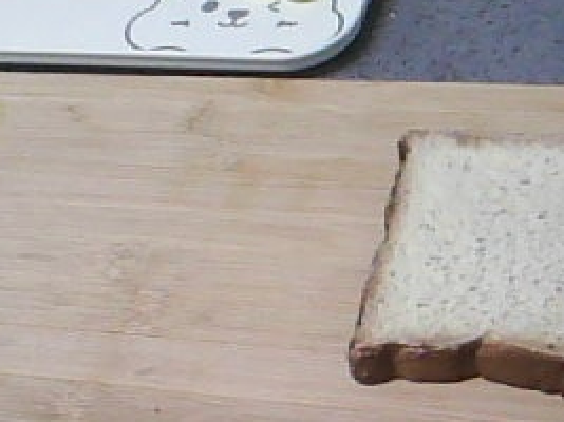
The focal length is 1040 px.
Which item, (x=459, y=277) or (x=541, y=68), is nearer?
(x=459, y=277)

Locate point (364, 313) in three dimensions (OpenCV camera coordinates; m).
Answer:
(0.027, 0.033, 0.334)

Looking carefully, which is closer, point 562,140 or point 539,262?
point 539,262

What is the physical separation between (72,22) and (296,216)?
222 mm

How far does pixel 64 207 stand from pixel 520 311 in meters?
0.194

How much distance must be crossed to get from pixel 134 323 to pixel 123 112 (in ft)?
0.422

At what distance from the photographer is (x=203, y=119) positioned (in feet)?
1.491

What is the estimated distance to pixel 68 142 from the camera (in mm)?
457

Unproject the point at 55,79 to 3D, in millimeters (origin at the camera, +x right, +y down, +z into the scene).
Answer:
(-106, -62, 495)

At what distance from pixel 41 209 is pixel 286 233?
0.345 feet

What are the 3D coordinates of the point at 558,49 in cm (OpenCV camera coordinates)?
(12.7, -7.4, 48.0)

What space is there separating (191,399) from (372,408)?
0.060 meters

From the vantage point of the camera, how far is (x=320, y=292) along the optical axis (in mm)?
368

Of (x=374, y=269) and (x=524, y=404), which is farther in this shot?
(x=374, y=269)

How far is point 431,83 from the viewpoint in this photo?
0.448m

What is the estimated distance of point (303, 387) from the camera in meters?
0.339

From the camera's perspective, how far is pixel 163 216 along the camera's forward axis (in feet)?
1.352

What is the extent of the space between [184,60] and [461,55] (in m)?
0.132

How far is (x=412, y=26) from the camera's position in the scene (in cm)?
51.2

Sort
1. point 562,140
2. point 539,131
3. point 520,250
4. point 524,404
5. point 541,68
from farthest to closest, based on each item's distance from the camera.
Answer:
point 541,68, point 539,131, point 562,140, point 520,250, point 524,404

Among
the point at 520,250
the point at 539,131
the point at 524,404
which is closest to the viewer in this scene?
the point at 524,404

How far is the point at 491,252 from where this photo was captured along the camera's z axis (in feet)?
1.134

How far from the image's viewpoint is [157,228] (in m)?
0.406
